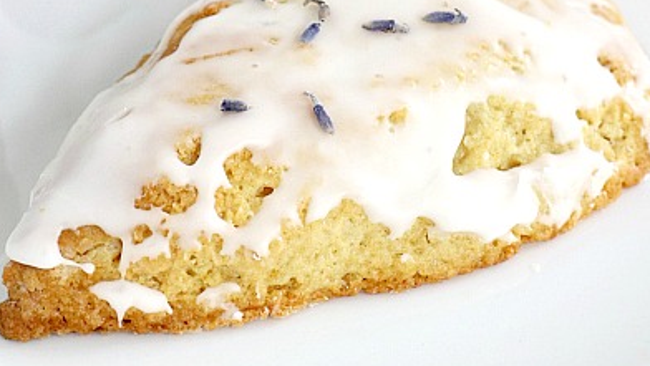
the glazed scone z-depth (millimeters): 413
